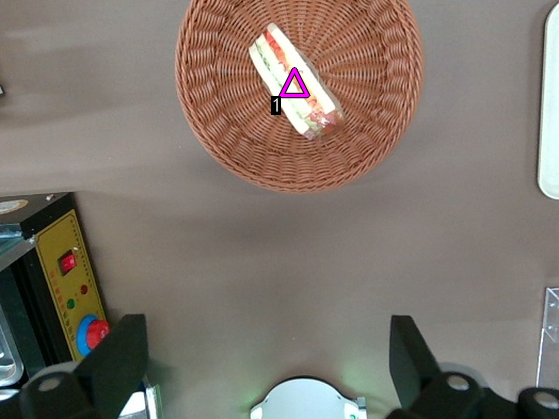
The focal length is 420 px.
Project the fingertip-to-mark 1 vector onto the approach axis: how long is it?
30.7cm

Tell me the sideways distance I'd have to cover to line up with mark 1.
0.6cm to the right

